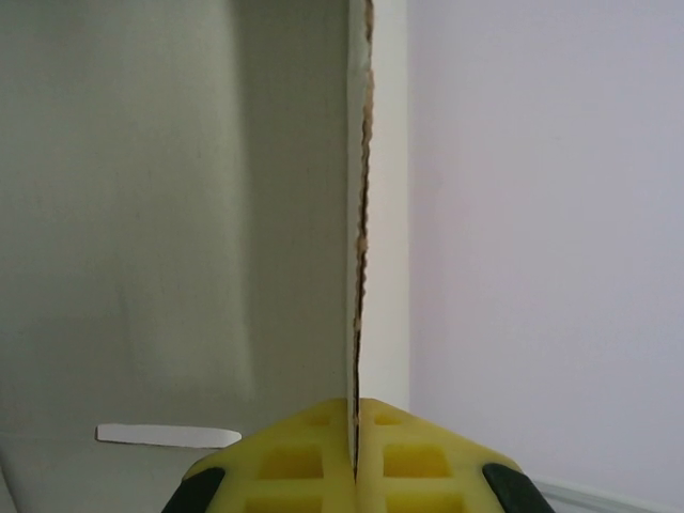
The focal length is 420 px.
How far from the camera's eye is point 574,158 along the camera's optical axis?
0.429m

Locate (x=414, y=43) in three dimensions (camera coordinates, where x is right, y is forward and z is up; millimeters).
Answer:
(77, 458, 235)

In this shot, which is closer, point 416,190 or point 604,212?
point 604,212

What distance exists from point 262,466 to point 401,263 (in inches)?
16.79

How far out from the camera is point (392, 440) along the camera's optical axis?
0.072m

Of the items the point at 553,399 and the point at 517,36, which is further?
the point at 553,399

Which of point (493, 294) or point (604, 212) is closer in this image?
point (604, 212)

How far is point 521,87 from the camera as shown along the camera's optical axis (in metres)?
0.431

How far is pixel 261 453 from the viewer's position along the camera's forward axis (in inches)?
2.73

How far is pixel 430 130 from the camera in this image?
0.479 metres

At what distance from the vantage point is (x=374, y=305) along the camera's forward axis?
410 mm

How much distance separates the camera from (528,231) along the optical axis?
467 millimetres

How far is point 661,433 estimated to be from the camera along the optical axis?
476 millimetres

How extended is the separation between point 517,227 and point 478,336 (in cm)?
14.8

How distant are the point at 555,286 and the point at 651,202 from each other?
126 mm

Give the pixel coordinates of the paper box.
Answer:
[299, 235]

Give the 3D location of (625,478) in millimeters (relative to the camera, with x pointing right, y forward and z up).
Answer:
(347, 510, -274)

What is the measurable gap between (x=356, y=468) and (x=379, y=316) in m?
0.368
